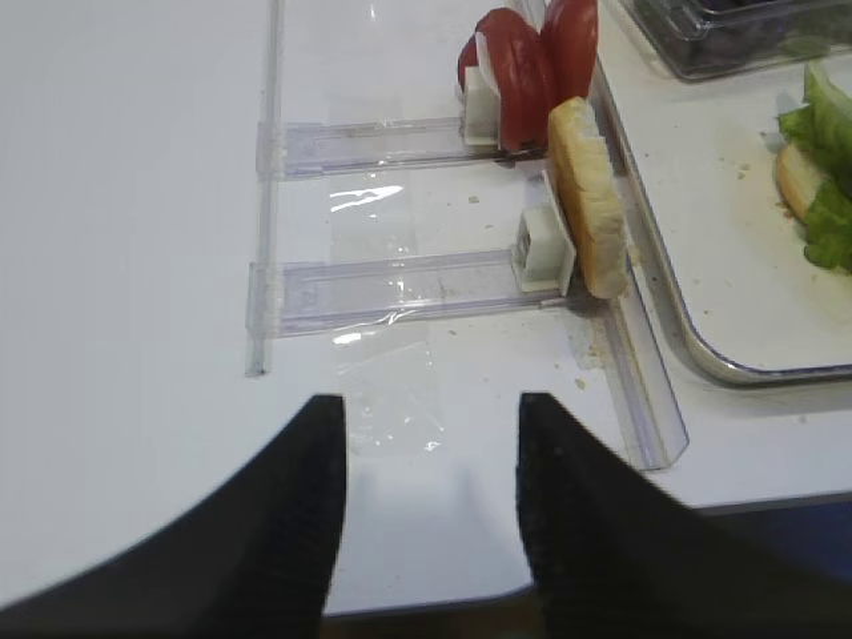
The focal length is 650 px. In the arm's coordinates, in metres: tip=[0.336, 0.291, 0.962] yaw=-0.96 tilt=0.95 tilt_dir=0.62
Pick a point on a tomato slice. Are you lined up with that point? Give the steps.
Tomato slice: at (569, 32)
Where the gripper would land if it went straight down: (435, 584)
Gap right in the picture ≈ 0.070 m
Gap up in the picture ≈ 0.241 m
Picture right, in the arm's axes = (cos(yaw), sin(yaw)) = (cos(-0.96), sin(-0.96)) = (0.574, -0.819)
Picture up, in the arm's axes = (-sin(yaw), cos(yaw)) = (0.819, 0.574)
Move = gap right * picture right + gap up * picture up = 0.070 * (0.574, -0.819) + 0.241 * (0.819, 0.574) = (0.238, 0.081) m
New position = tip + move = (0.336, 0.291) + (0.238, 0.081) = (0.574, 0.372) m
Length of the move = sqrt(0.238^2 + 0.081^2) = 0.251 m
Lined up (within 0.02 m)? 0.251 >= 0.02, so no
